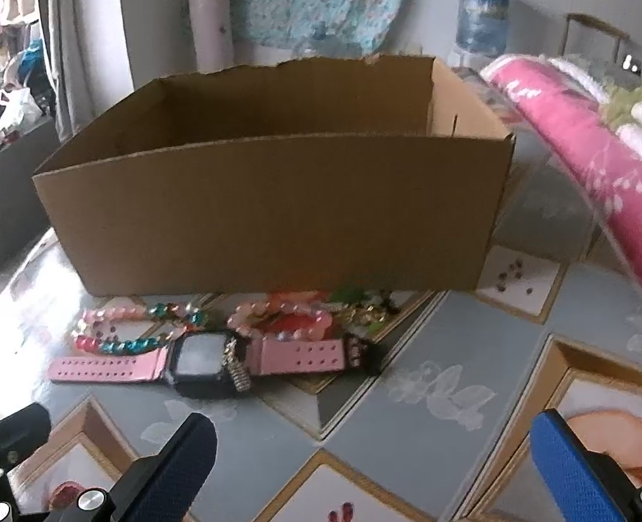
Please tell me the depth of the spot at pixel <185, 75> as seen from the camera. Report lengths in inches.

Maybe 13.2 inches.

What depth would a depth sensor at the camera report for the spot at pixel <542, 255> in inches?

Around 8.3 inches.

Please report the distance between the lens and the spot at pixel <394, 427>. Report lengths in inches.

Around 5.6 inches.

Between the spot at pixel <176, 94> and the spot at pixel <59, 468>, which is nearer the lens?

The spot at pixel <59, 468>, I think.

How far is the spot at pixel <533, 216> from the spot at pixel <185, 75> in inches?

Just about 13.1 inches.

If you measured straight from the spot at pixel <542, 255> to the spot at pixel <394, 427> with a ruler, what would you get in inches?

About 5.7 inches, straight-line.

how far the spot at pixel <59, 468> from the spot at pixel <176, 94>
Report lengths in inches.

Around 13.2 inches, point to point.

